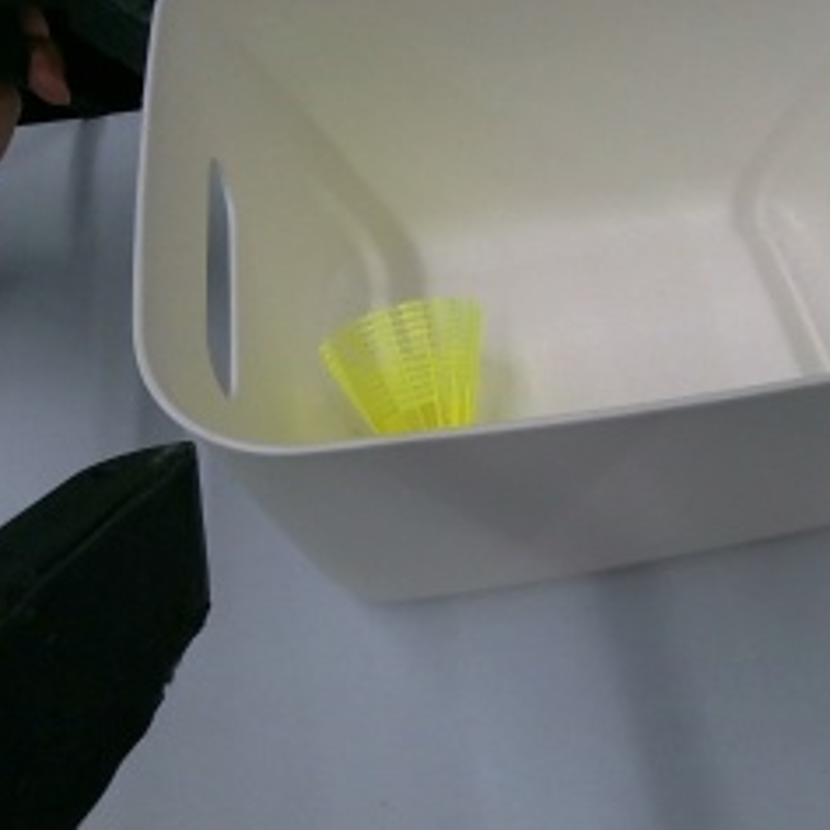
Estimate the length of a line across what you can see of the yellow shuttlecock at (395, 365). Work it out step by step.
Actual size ≈ 5.4 cm
Endpoints: (327, 365), (478, 365)
Size in pixels = 478 - 327 = 151 px
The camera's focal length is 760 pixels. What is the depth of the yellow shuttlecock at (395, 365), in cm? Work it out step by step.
Distance = focal length * actual size / size in pixels = 760 * 5.4 / 151 = 27.2 cm
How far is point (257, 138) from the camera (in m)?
0.268
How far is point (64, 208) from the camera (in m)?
0.371
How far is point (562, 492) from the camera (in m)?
0.189
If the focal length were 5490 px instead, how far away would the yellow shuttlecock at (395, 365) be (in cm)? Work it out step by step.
Distance = focal length * actual size / size in pixels = 5490 * 5.4 / 151 = 196.3 cm
